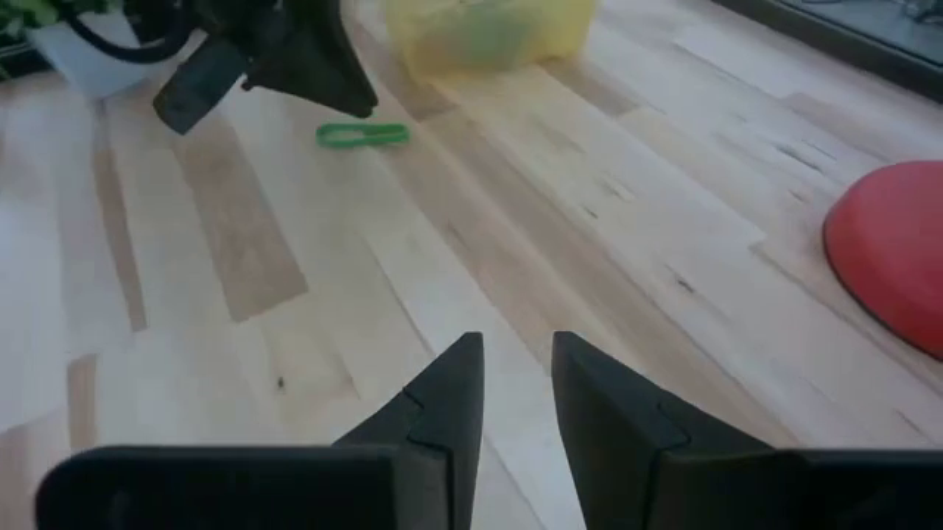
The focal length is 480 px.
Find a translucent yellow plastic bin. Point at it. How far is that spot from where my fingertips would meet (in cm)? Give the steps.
Where the fingertips would meet: pixel (519, 350), depth ~ 10.9 cm
Translucent yellow plastic bin: pixel (457, 36), depth ~ 39.8 cm
Forward = object depth - fingertip depth = 39.8 - 10.9 = 28.9 cm
Right of the fingertips ~ -2.3 cm
Down from the fingertips ~ -21.3 cm
Distance = sqrt(forward**2 + right**2 + down**2) = sqrt(28.9**2 + (-2.3)**2 + (-21.3)**2) = 36.0 cm
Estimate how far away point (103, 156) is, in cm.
37.9
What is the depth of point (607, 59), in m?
0.437
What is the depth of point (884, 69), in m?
0.404
